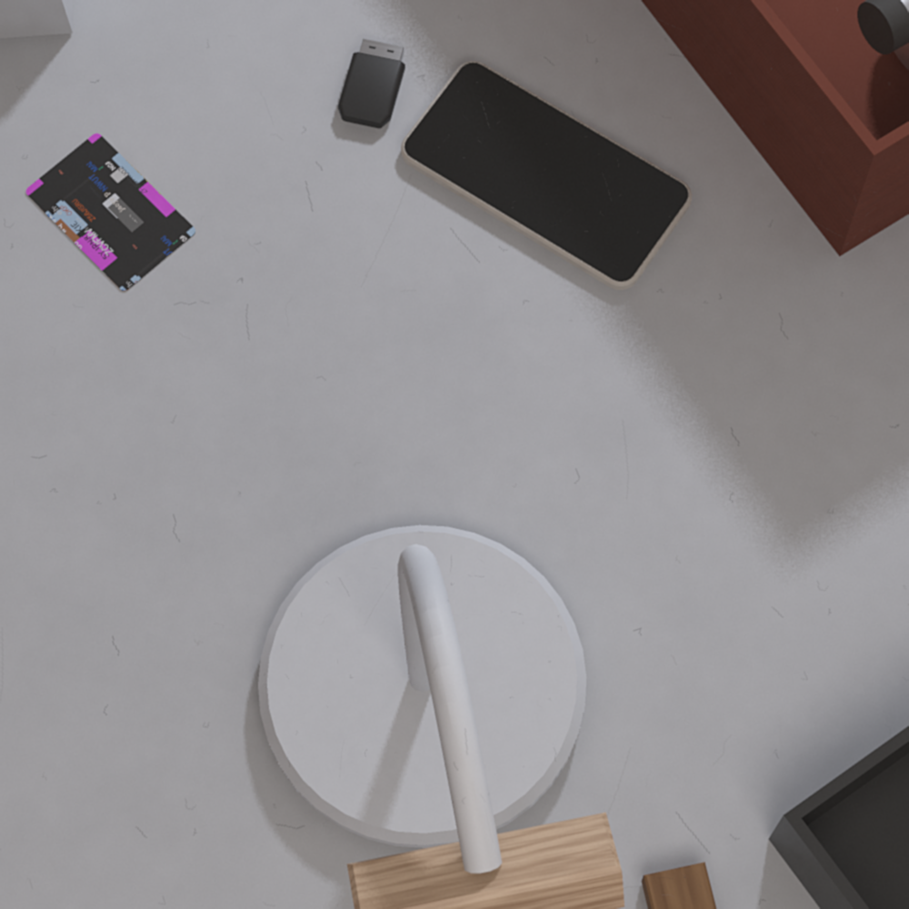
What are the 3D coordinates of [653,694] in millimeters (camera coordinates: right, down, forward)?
(102, 123, 1176)

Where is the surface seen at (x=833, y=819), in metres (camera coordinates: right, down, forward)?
(0.190, 0.183, 1.150)

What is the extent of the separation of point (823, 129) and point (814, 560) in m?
0.224

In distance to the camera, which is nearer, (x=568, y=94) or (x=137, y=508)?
(x=137, y=508)

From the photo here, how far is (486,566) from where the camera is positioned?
1182mm

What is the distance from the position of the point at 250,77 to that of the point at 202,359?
17.4 centimetres

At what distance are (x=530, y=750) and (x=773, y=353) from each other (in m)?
0.260

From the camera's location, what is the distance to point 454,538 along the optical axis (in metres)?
1.188

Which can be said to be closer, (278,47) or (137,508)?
(137,508)

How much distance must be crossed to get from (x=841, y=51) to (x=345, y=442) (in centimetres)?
36.3

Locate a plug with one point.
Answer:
(372, 84)

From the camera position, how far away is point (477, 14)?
4.311 feet

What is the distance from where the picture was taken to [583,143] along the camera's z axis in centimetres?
127.6

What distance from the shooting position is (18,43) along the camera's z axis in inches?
51.64

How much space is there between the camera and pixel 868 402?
4.034 ft

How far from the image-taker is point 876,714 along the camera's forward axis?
117.1 centimetres

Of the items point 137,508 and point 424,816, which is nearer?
point 424,816

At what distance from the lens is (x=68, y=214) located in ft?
4.177
